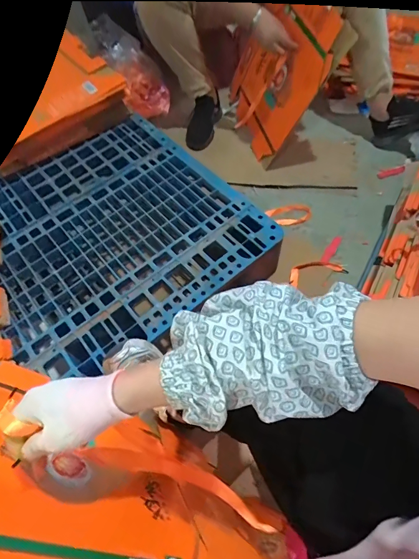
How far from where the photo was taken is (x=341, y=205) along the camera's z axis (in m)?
1.001

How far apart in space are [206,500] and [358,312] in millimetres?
408

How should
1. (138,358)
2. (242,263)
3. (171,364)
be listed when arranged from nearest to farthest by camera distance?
(171,364) → (138,358) → (242,263)

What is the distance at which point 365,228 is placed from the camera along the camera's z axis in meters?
0.940

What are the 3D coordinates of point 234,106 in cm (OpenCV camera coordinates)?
(8.8, -60.4, 122.7)

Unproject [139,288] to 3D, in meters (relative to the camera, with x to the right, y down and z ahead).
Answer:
(-0.157, 0.020, 0.792)

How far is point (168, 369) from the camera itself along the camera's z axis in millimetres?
318

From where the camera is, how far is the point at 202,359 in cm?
30.3

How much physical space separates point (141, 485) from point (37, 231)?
2.190ft

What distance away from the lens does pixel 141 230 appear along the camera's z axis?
878mm

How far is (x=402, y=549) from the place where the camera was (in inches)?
14.13

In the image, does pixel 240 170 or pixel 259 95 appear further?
pixel 240 170

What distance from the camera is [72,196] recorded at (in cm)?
94.3

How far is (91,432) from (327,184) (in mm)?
949

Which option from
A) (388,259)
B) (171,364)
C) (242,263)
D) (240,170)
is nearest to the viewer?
(171,364)

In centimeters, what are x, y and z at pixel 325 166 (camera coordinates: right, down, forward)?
(34.3, -33.4, 103.5)

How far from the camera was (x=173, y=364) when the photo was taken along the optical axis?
320 mm

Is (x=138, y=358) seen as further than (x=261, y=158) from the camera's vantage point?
No

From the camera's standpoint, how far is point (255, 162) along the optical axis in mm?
1146

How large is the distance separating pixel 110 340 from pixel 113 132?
65.7 centimetres

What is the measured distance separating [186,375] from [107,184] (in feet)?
2.550

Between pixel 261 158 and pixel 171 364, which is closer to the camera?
pixel 171 364

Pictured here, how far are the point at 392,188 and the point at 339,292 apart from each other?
0.838 metres
